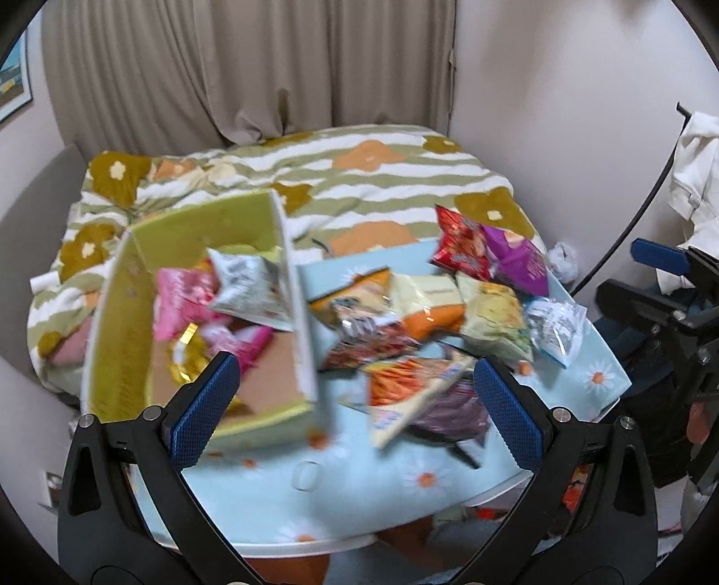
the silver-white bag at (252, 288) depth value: 326 mm.
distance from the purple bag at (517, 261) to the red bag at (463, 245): 89 mm.
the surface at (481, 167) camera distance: 1019 mm.
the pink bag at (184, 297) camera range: 314 mm.
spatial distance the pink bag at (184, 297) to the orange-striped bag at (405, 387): 292 mm.
